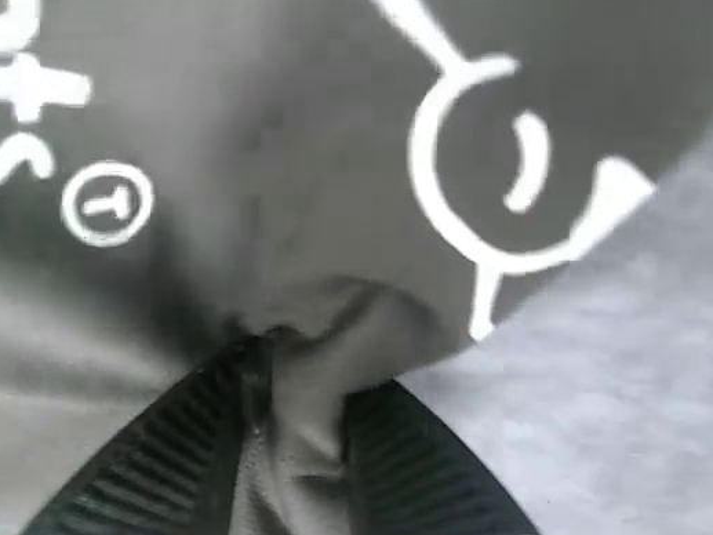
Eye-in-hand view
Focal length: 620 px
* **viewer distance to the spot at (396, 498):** 9 cm
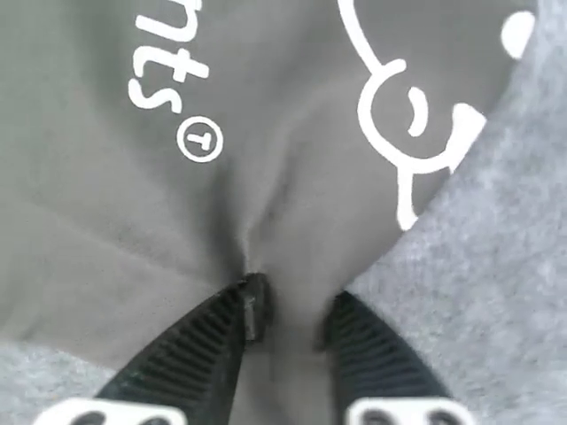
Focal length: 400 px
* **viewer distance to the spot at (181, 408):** 8 cm
